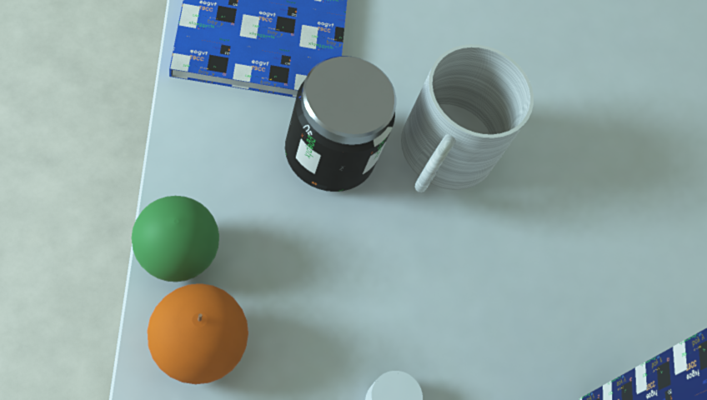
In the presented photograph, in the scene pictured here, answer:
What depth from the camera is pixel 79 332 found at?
1.419 meters

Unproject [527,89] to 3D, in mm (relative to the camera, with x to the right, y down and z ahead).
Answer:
(144, -92, 747)

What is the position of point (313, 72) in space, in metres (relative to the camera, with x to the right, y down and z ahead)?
(-0.032, -0.101, 0.709)

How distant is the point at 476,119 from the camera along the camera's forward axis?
0.833 metres

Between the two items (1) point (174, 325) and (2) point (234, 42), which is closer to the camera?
(1) point (174, 325)

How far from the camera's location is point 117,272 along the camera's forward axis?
1.472m

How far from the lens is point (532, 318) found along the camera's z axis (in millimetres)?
762

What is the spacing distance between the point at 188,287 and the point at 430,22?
1.233 ft

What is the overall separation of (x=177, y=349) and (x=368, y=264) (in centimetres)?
19.0

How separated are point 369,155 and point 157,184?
0.180 meters

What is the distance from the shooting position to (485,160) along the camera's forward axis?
755 millimetres

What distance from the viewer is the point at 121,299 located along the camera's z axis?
1.454m

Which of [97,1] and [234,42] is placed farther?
[97,1]

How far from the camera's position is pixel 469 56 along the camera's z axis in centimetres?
76.3

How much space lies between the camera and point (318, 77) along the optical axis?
708 mm

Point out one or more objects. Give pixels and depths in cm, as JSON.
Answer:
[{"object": "ball", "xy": [175, 238], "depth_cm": 66.4}]

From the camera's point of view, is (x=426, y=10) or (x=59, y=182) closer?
(x=426, y=10)

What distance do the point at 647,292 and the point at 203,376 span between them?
398 millimetres
